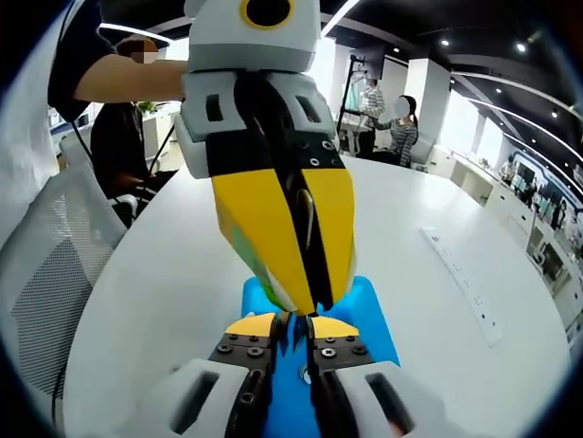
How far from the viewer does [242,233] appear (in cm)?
5.8

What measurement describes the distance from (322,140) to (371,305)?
0.510 feet

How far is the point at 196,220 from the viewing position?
31.3 cm

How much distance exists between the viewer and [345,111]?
160.9 centimetres

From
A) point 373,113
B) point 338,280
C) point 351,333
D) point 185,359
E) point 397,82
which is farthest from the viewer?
point 397,82

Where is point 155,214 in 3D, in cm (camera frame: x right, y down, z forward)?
(-25.2, -1.0, 31.0)

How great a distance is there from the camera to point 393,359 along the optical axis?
0.378 feet

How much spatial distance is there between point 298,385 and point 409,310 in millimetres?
168

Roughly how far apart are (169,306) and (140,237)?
0.151 meters

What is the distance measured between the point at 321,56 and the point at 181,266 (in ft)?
14.193

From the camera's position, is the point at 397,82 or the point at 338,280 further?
the point at 397,82

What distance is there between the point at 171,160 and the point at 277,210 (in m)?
3.088

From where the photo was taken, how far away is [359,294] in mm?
186

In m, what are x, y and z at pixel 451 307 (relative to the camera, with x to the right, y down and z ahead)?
(0.241, 0.131, 0.206)

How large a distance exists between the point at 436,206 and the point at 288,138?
0.597 metres

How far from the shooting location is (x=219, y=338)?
6.42 inches

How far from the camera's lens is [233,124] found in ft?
0.239

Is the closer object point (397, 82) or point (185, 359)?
point (185, 359)

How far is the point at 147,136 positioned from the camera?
7.639 feet

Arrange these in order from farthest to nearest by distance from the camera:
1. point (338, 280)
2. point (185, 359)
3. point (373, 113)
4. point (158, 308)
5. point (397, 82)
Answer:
point (397, 82) > point (373, 113) > point (158, 308) > point (185, 359) > point (338, 280)

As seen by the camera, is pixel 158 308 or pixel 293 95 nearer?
pixel 293 95

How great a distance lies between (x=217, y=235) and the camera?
11.38 inches

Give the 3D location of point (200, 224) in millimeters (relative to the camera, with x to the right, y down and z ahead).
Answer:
(-151, 8, 306)
